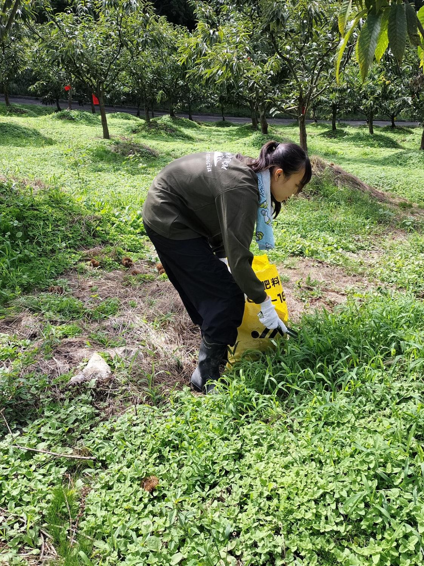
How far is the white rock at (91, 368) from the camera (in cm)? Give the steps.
Endpoints: (97, 353), (69, 384)
True size ≈ 26.0 cm
Apparent size = √((97 − 69)² + (384 − 353)²) = 42 px
Focal length ≈ 440 px
Depth = focal length × true size ÷ apparent size = 440 × 26.0 ÷ 42 = 272.4 cm
